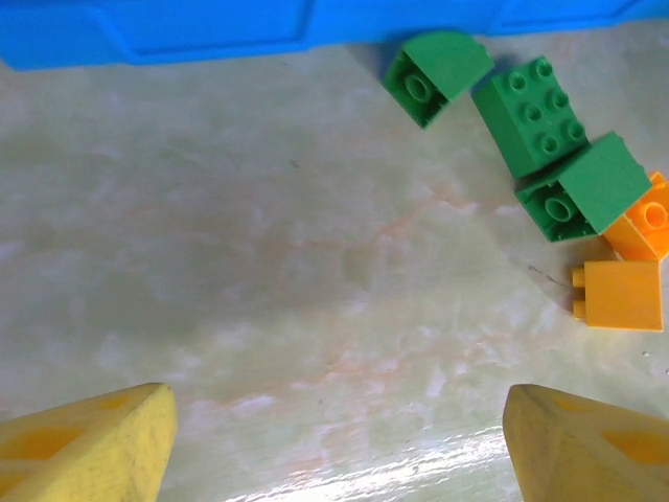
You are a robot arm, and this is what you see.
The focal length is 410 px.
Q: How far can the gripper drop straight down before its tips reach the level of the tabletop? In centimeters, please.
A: 8.9 cm
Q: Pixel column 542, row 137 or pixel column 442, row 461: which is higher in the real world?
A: pixel column 542, row 137
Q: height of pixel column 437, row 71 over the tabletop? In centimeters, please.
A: 3.1 cm
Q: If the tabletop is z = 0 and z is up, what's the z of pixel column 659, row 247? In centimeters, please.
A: 2.1 cm
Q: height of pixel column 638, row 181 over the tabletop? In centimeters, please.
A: 3.2 cm
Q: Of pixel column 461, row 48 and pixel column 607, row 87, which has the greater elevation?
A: pixel column 461, row 48
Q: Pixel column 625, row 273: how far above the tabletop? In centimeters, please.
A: 2.4 cm
